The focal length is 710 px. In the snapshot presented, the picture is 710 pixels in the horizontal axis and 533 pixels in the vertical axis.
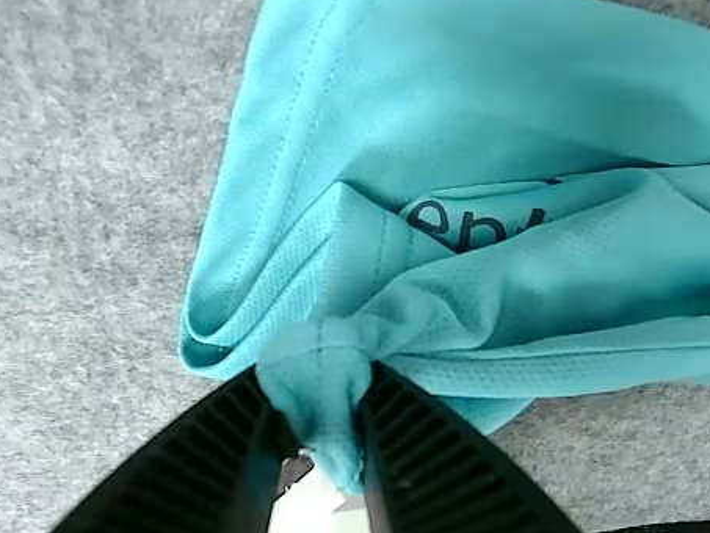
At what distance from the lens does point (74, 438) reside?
0.243 metres

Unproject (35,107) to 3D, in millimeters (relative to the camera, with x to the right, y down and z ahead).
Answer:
(-72, -36, 159)

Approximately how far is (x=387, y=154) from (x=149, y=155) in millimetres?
56

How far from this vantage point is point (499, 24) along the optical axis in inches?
5.57

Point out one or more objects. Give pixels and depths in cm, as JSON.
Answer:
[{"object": "shirt", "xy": [494, 118], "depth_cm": 15.9}]

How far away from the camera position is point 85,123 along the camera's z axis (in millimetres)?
161

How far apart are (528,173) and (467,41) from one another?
3.9cm

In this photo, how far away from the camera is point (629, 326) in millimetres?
167

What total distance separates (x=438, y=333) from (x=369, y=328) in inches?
0.82

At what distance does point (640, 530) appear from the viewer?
0.944 ft

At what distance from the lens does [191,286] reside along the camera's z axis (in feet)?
0.606

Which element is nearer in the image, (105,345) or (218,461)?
(218,461)

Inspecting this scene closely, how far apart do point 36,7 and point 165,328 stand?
0.096m

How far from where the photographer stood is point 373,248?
0.547ft

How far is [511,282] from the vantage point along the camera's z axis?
158mm

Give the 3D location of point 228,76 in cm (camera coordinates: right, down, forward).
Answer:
(-2.8, -4.2, 15.5)

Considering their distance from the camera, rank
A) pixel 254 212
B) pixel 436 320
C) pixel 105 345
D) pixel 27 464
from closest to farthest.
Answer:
pixel 436 320 < pixel 254 212 < pixel 105 345 < pixel 27 464

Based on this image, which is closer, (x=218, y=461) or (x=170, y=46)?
(x=218, y=461)
